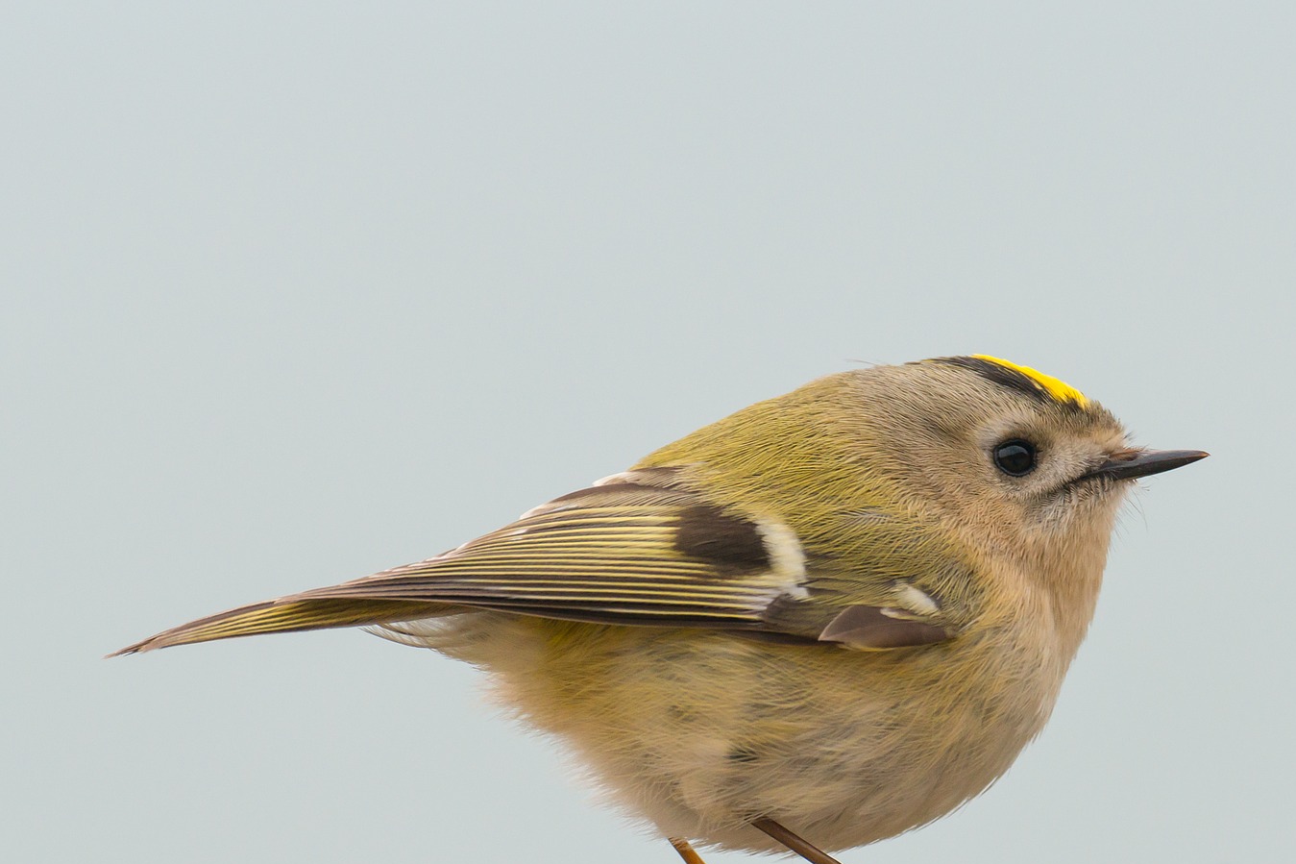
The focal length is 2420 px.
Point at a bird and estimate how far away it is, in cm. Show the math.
Position in the image: (783, 613)
Edges: (118, 650), (1196, 458)
Span in pixels = √((1196 - 118)² + (650 - 458)²) = 1095 px
Real span ≈ 8.9 cm
Depth = focal length × real span / span in pixels = 2420 × 8.9 / 1095 = 19.7 cm
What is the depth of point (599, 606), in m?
0.19
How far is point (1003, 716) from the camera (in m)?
0.20
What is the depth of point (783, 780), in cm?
18.9
